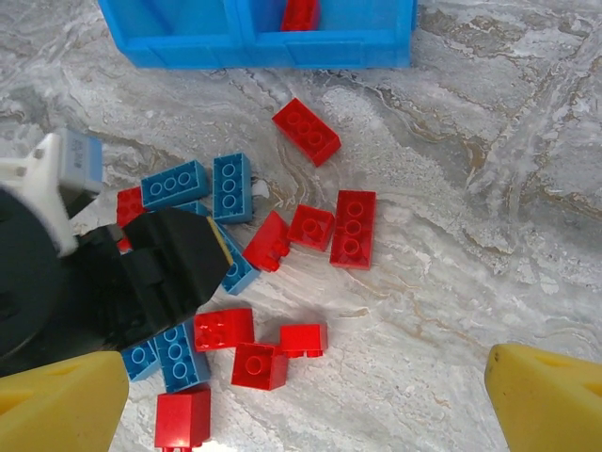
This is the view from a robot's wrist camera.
Q: What's farther from the viewpoint: the surface at <162, 436> or the surface at <221, 134>?
A: the surface at <221, 134>
Q: Depth estimate for the surface at <279, 417>, please. Report lengths in centimetres.
A: 29.7 cm
Q: From where this photo was taken, how far away is the surface at <473, 218>? Report lengths in centimetres.
A: 30.2 cm
Q: How far is the surface at <340, 184> from the surface at <279, 417>? Report lengths in centimetres.
A: 20.7 cm
Q: The surface at <340, 184> is how far from the camera? Report lengths in centimetres.
A: 34.1 cm
